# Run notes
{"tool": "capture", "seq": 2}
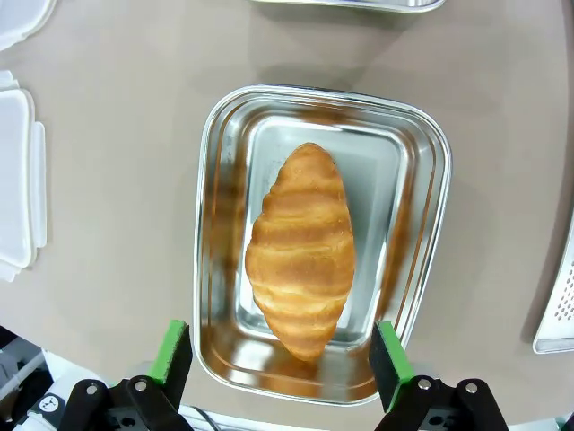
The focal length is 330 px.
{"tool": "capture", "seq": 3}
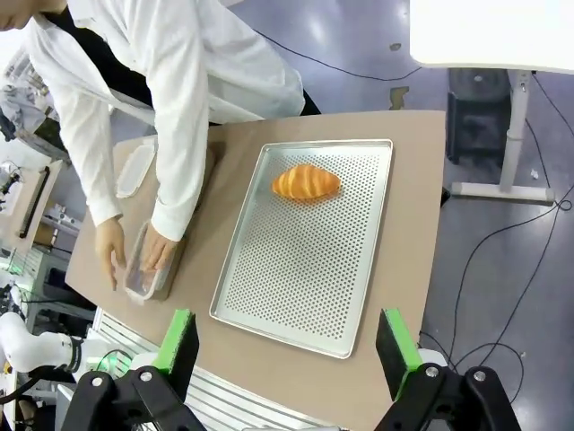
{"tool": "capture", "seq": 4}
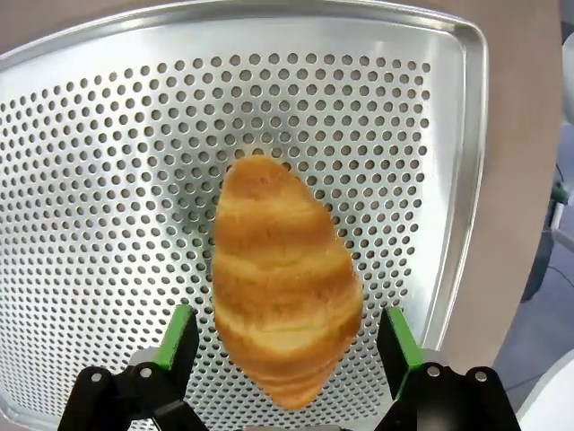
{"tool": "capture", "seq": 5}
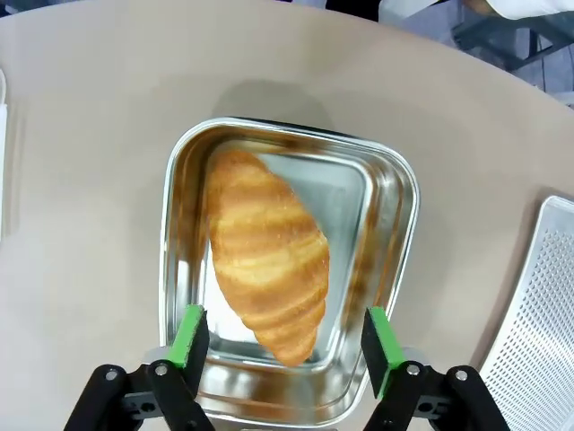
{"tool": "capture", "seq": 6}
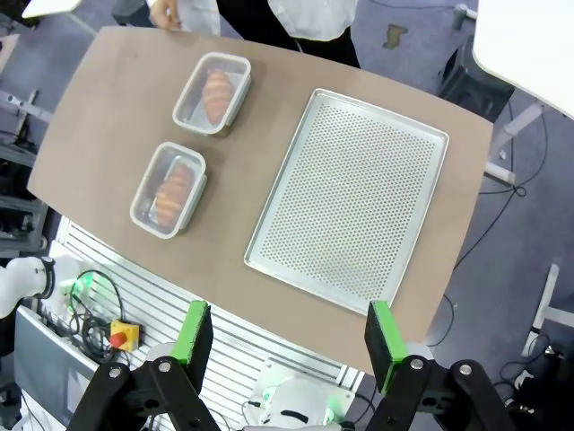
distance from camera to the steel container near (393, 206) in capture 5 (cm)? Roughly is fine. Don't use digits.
eighteen centimetres
